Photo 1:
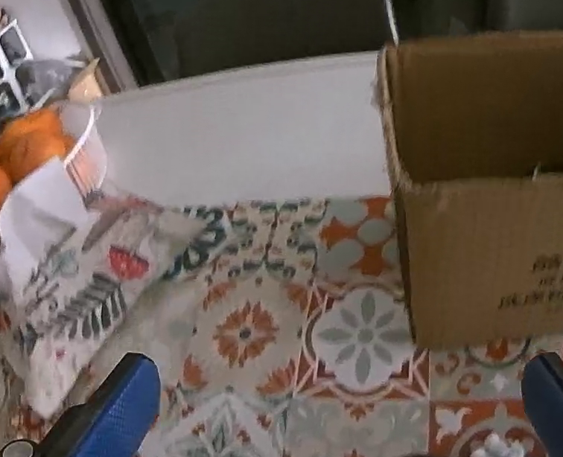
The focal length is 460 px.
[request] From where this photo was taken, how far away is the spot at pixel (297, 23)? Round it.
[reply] The estimated depth of the spot at pixel (297, 23) from the camera is 0.66 m.
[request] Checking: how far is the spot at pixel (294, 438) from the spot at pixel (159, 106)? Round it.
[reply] The estimated distance from the spot at pixel (159, 106) to the spot at pixel (294, 438) is 0.54 m.
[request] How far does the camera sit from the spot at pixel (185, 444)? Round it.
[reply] Measured from the camera, the spot at pixel (185, 444) is 0.30 m away.
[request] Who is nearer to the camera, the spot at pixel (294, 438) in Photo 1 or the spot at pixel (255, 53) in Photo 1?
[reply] Of the two, the spot at pixel (294, 438) in Photo 1 and the spot at pixel (255, 53) in Photo 1, the one nearest the camera is the spot at pixel (294, 438) in Photo 1.
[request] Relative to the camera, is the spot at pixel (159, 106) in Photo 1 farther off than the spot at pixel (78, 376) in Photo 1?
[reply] yes
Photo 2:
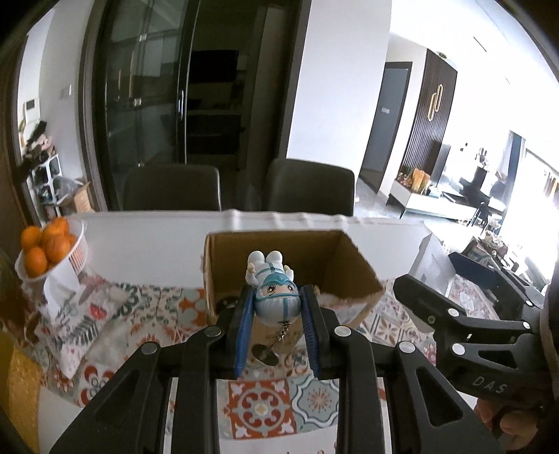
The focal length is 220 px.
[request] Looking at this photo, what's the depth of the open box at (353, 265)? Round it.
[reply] Looking through the camera, the open box at (353, 265) is about 0.34 m away.
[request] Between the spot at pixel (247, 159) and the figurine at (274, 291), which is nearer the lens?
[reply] For the figurine at (274, 291) versus the spot at pixel (247, 159), closer to the camera is the figurine at (274, 291).
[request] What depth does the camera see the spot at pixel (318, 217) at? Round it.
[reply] The range from the camera to the spot at pixel (318, 217) is 0.70 m.
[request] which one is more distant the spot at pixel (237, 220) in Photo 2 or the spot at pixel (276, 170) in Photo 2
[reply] Of the spot at pixel (237, 220) in Photo 2 and the spot at pixel (276, 170) in Photo 2, the one with the larger depth is the spot at pixel (276, 170) in Photo 2.
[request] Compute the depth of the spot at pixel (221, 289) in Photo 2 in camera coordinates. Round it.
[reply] The spot at pixel (221, 289) in Photo 2 is at a depth of 0.40 m.
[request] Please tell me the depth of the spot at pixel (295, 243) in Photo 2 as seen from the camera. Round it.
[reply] The range from the camera to the spot at pixel (295, 243) in Photo 2 is 0.37 m.
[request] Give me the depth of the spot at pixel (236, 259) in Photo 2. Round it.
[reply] The range from the camera to the spot at pixel (236, 259) in Photo 2 is 0.36 m.
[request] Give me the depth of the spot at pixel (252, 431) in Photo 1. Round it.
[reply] The camera sees the spot at pixel (252, 431) in Photo 1 at a depth of 0.29 m.
